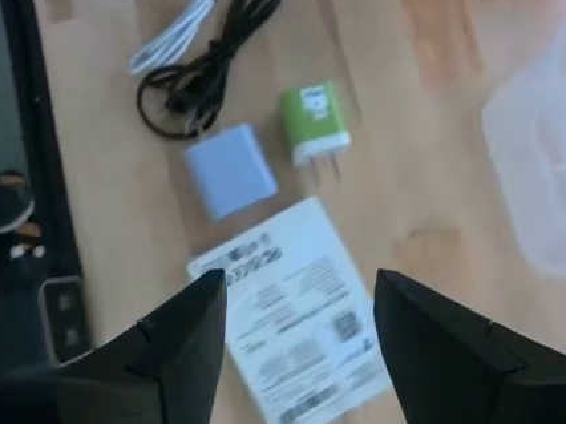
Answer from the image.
In this image, is the flat white packet located at (290, 313) narrower than 5 cm?
Nope

Estimate, in the real 3D scene, the distance from the grey-blue cube located at (230, 168) to the flat white packet located at (290, 313). Report lengths in centimetres.
8.5 cm

